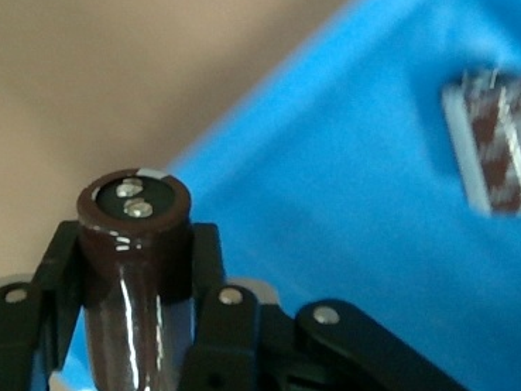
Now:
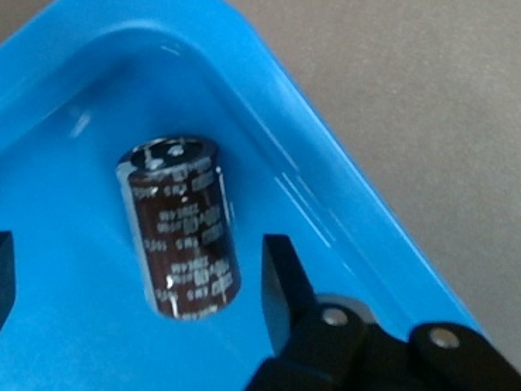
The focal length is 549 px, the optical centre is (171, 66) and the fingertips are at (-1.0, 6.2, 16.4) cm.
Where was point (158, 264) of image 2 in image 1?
[493, 172]
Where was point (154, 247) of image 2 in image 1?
[489, 159]
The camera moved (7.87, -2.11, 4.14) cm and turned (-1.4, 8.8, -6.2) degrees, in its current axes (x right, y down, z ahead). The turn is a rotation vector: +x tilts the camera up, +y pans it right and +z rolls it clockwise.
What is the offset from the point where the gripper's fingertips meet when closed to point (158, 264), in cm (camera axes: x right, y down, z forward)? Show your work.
In image 1: (493, 172)
Lens distortion: small
With the camera's turn undone = (493, 172) rotated by (1.4, -8.8, 6.2) degrees = (376, 178)
Disparity in x = 376 - 158 = 218 px
Pixels from centre = 376 - 171 = 205 px
Depth = (focal length · move right - pixels from centre · move ahead) / disparity = (549 · 7.87 - 205 · 4.14) / 218 = (4320.63 - 848.7) / 218 = 3471.93 / 218 = 15.9 cm
Right of the camera = (x - centre x) · depth / focal length = (158 - 171) · 15.9 / 549 = -0.4 cm
Down from the camera = (y - centre y) · depth / focal length = (264 - 66) · 15.9 / 549 = 5.7 cm
Offset = (right, down, depth) - fingertips = (-0.4, 5.7, 15.9) - (-1.0, 6.2, 16.4) = (0.6, -0.5, -0.5) cm
Is that point where the fingertips would close? yes
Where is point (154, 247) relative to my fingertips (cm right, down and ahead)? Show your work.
In image 1: (489, 159)
Lens distortion: small
With the camera's turn undone = (489, 159) rotated by (1.4, -8.8, 6.2) degrees = (374, 166)
Disparity in x = 374 - 154 = 220 px
Pixels from centre = 374 - 171 = 203 px
Depth = (focal length · move right - pixels from centre · move ahead) / disparity = (549 · 7.87 - 203 · 4.14) / 220 = (4320.63 - 840.42) / 220 = 3480.21 / 220 = 15.8 cm
Right of the camera = (x - centre x) · depth / focal length = (154 - 171) · 15.8 / 549 = -0.5 cm
Down from the camera = (y - centre y) · depth / focal length = (247 - 66) · 15.8 / 549 = 5.2 cm
Offset = (right, down, depth) - fingertips = (-0.5, 5.2, 15.8) - (-1.0, 6.2, 16.4) = (0.5, -1.0, -0.6) cm
Is that point where the fingertips would close? maybe
